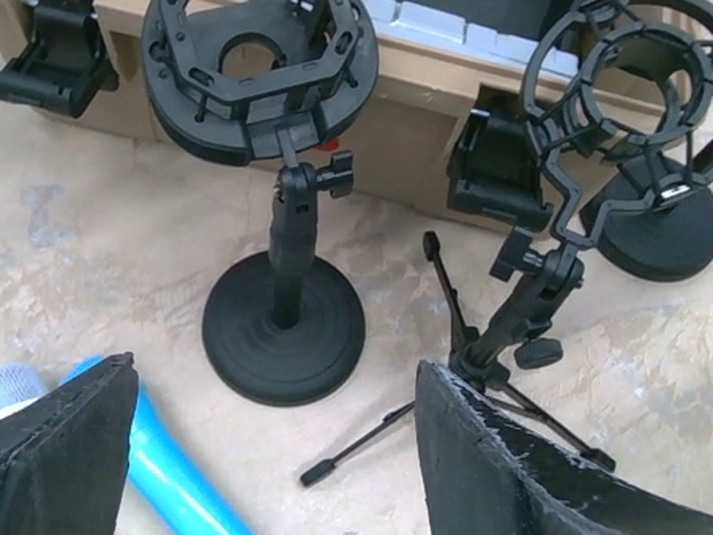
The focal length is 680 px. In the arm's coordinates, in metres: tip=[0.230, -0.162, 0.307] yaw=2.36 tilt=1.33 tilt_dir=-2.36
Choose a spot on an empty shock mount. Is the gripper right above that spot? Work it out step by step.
Empty shock mount: at (257, 52)
Where the gripper would land: (271, 533)
Gap right in the picture: about -0.015 m
Gap up in the picture: about 0.221 m
Picture right, in the arm's axes = (cos(yaw), sin(yaw)) = (cos(2.36), sin(2.36)) = (-0.710, 0.704)
Picture up, in the arm's axes = (-sin(yaw), cos(yaw)) = (-0.704, -0.710)
Move = gap right * picture right + gap up * picture up = -0.015 * (-0.710, 0.704) + 0.221 * (-0.704, -0.710) = (-0.145, -0.167) m
Goal = tip + move = (0.230, -0.162) + (-0.145, -0.167) = (0.085, -0.329) m
Length of the move = sqrt((-0.145)^2 + (-0.167)^2) = 0.221 m
Lined up (within 0.02 m)? 0.221 >= 0.02, so no
